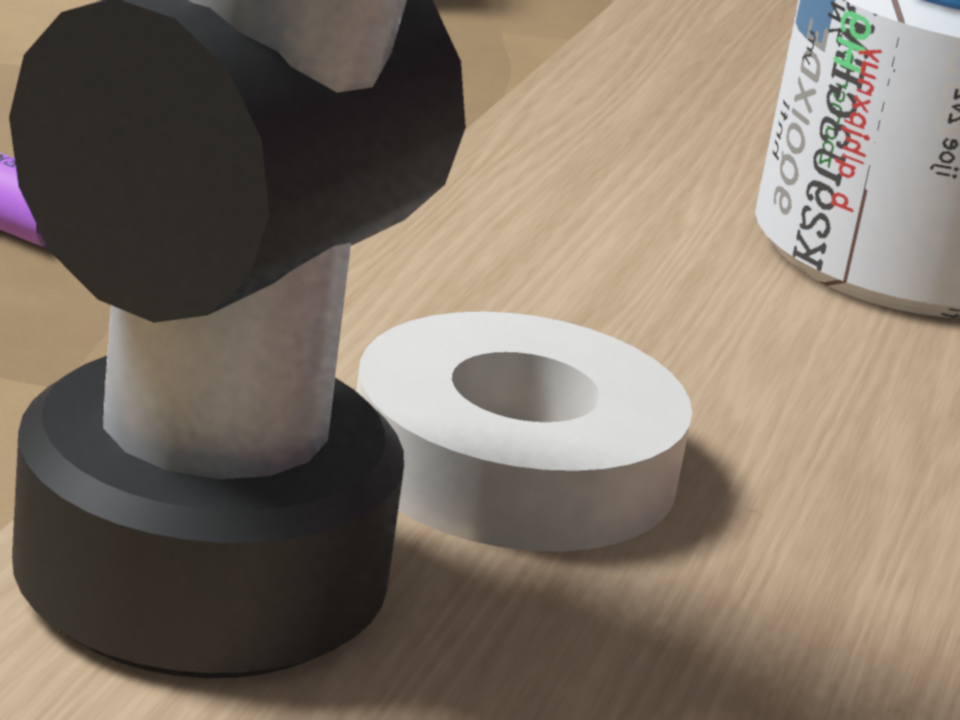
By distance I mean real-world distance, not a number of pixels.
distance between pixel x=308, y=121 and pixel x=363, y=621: 4 in
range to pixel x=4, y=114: 25 in
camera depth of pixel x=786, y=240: 24 in
